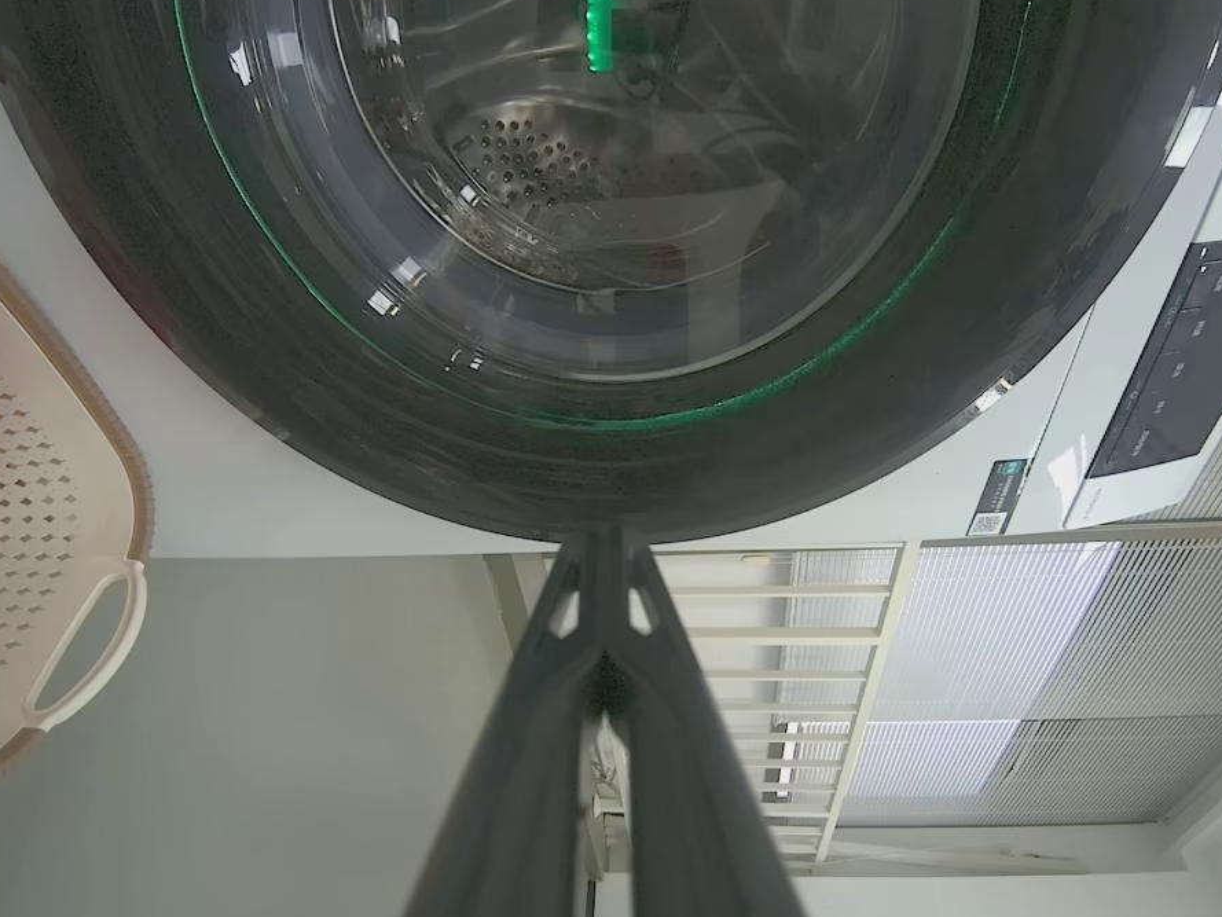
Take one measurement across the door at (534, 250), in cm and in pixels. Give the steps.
True size ≈ 47.7 cm
Opposite edges: (88, 250), (1133, 250)
Size in pixels = 1133 − 88 = 1045 px
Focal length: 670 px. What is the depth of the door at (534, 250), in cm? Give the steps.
Distance from the camera = focal length × true size / size in pixels = 670 × 47.7 / 1045 = 30.6 cm
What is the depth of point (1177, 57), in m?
0.23
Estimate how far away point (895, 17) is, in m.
0.28
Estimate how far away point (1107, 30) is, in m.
0.24
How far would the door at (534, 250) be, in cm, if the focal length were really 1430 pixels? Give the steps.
Distance from the camera = focal length × true size / size in pixels = 1430 × 47.7 / 1045 = 65.3 cm
